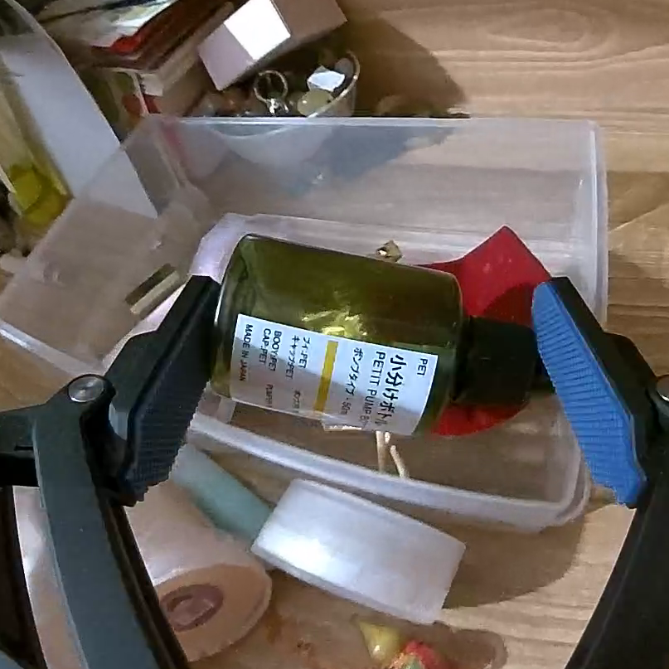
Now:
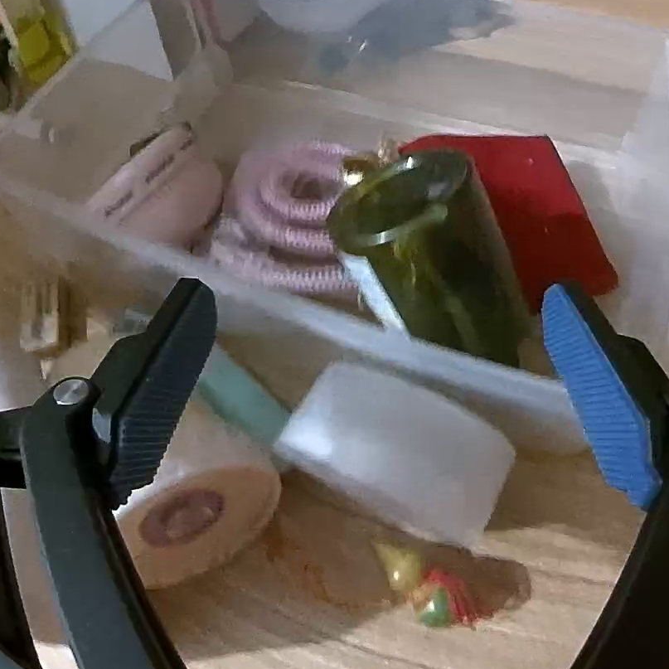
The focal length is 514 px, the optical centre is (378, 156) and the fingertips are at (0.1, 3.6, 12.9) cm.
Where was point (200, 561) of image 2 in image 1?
[210, 644]
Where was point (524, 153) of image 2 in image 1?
[489, 247]
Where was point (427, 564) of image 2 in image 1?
[403, 638]
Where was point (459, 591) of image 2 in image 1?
[433, 660]
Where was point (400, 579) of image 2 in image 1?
[381, 651]
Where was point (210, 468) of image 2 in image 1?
[206, 566]
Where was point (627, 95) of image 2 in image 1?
[567, 187]
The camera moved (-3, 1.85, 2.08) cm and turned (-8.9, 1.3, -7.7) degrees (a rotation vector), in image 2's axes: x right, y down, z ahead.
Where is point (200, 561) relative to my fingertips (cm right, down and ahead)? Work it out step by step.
Same point in image 1: (210, 644)
Lens distortion: too large to triangulate
Depth ≈ 12.5 cm
Right of the camera ≈ -6.0 cm
Down from the camera ≈ 13.6 cm
From the fingertips = (right, down, depth) − fingertips = (-6.0, 13.6, 12.5) − (0.1, 3.6, 12.9) = (-6.1, 10.0, -0.4) cm
Would the fingertips close on that exact spot? no
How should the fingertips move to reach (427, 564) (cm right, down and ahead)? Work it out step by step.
Same point in image 1: (403, 638)
Lens distortion: too large to triangulate
Depth ≈ 12.8 cm
Right of the camera ≈ 1.6 cm
Down from the camera ≈ 13.3 cm
From the fingertips = (right, down, depth) − fingertips = (1.6, 13.3, 12.8) − (0.1, 3.6, 12.9) = (1.5, 9.7, -0.1) cm
Would the fingertips close on that exact spot? no
